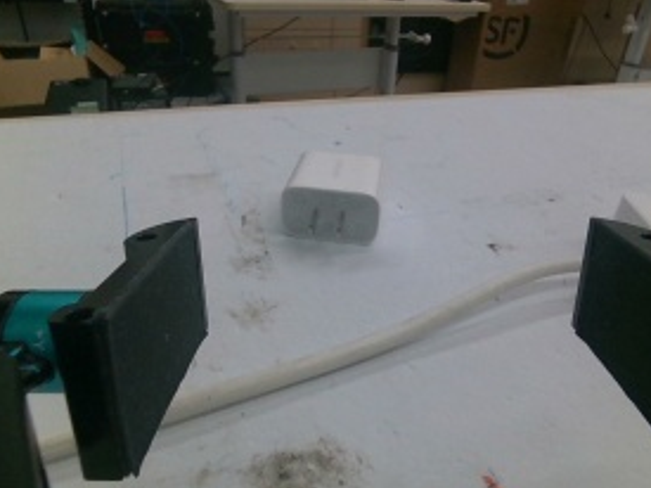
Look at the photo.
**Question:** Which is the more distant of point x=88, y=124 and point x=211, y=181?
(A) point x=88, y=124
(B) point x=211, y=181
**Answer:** A

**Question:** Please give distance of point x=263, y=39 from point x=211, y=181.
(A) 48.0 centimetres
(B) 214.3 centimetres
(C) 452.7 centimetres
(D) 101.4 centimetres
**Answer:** B

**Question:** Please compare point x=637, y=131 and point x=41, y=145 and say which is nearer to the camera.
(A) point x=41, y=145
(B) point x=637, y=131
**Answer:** A

